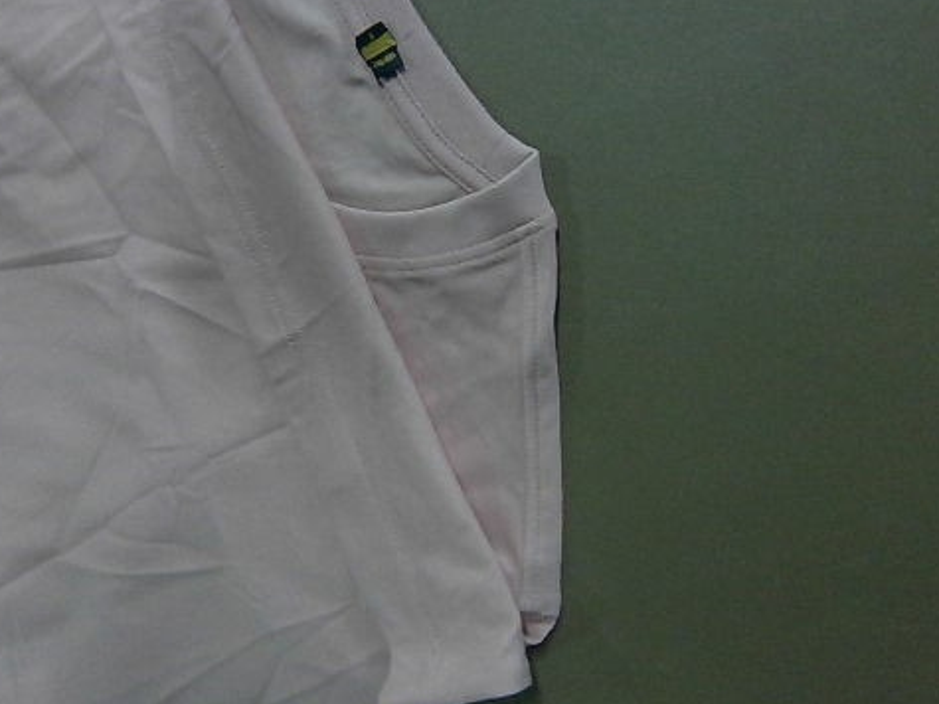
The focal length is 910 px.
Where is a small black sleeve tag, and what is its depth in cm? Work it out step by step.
Position in the image: (378, 44)
Endpoints: (367, 31), (395, 74)
Size in pixels = √((395 − 367)² + (74 − 31)²) = 51 px
True size ≈ 1.8 cm
Depth = focal length × true size / size in pixels = 910 × 1.8 / 51 = 32.1 cm
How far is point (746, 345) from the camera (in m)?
0.289
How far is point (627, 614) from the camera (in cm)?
30.6
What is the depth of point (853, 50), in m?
0.275
